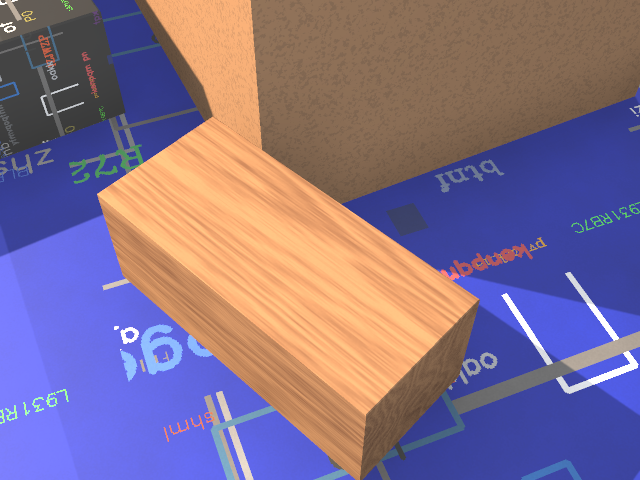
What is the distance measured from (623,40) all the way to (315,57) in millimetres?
160

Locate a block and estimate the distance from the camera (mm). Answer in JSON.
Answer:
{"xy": [290, 291], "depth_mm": 263}

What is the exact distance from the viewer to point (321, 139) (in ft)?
1.043

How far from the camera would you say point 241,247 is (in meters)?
0.274

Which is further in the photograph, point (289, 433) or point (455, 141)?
point (455, 141)

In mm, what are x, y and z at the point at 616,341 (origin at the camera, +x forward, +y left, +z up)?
(310, -115, -39)

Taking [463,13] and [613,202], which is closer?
[463,13]

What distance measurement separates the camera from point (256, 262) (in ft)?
0.886

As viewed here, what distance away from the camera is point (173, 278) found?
28.5cm

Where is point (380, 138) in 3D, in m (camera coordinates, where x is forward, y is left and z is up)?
(0.334, -0.025, 0.042)

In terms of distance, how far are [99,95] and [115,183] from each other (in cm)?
9.9

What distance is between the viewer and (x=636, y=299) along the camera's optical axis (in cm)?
32.2

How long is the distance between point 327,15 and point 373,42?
2.6 cm

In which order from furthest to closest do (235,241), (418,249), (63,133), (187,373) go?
1. (63,133)
2. (418,249)
3. (187,373)
4. (235,241)

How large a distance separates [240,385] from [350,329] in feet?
0.211

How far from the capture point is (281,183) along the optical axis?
293 millimetres

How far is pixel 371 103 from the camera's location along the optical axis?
0.316 meters

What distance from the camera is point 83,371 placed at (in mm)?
301
